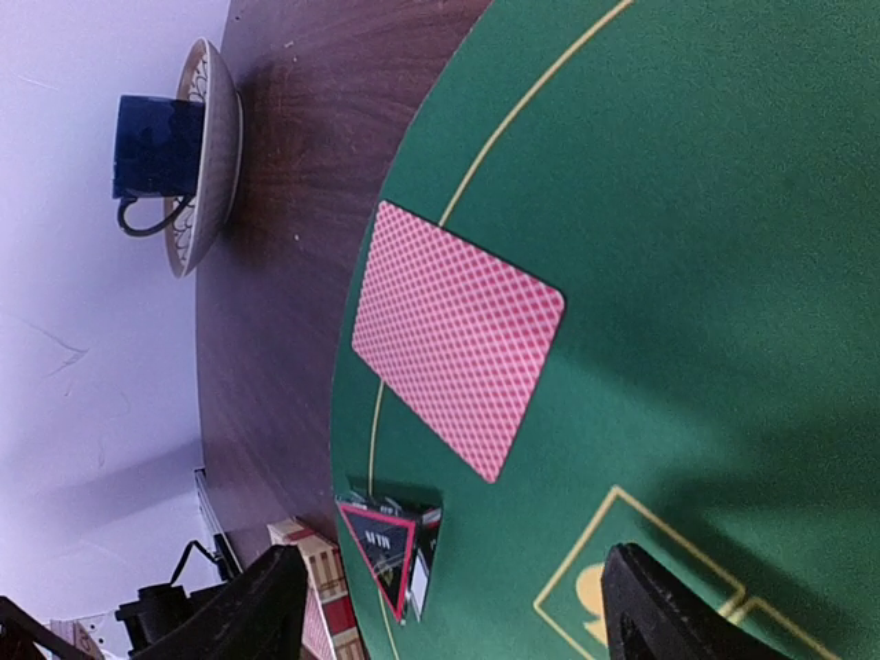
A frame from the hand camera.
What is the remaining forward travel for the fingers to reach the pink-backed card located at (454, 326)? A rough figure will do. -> 7 centimetres
